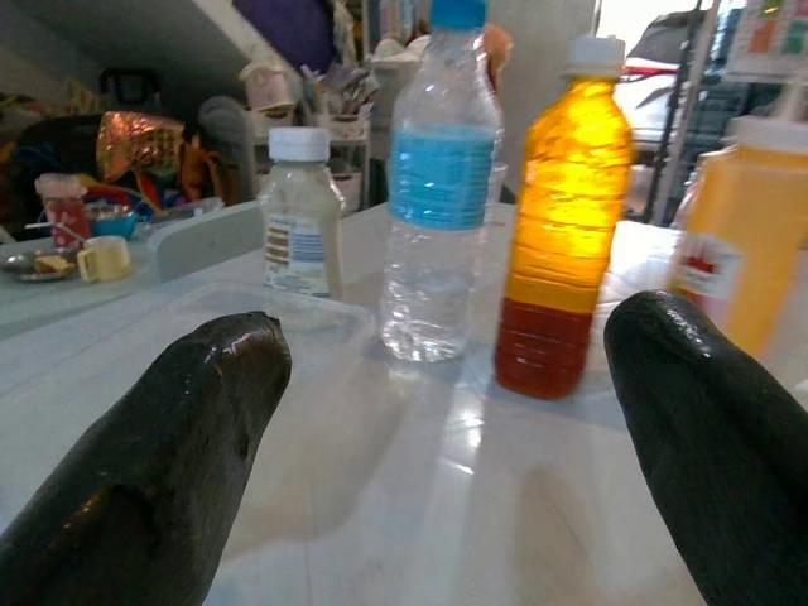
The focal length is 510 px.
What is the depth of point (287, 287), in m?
0.365
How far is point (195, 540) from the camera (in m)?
0.066
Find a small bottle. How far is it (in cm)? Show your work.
Position in the image: (298, 201)
Opposite edges: (300, 128), (300, 293)
Apparent size = 293 - 128 = 165 px
Physical size ≈ 11.2 cm
Distance from the camera = focal length × physical size / apparent size = 510 × 11.2 / 165 = 34.6 cm
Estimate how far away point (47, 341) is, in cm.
34.4
